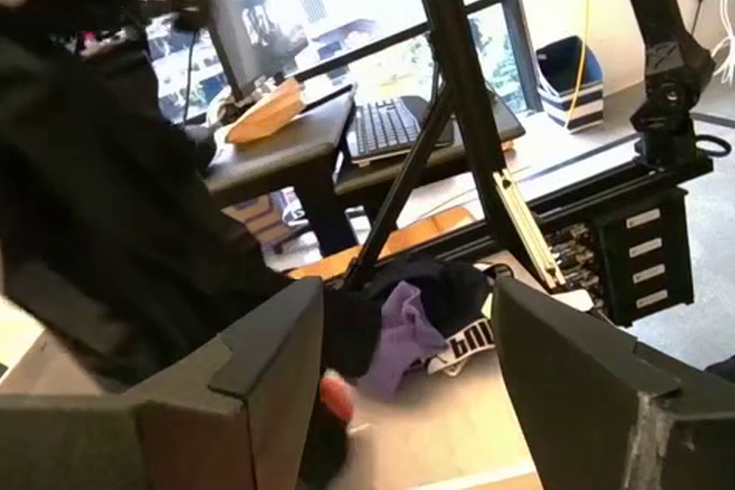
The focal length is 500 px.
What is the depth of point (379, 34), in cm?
327.4
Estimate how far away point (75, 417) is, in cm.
3.5
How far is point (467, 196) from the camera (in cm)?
80.6
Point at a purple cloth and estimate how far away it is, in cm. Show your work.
Position in the image: (411, 341)
Endpoints: (392, 395), (421, 303)
Apparent size = sqrt((421 - 392)^2 + (395 - 303)^2) = 96 px
True size ≈ 9.0 cm
Distance = focal length * true size / apparent size = 500 * 9.0 / 96 = 46.9 cm
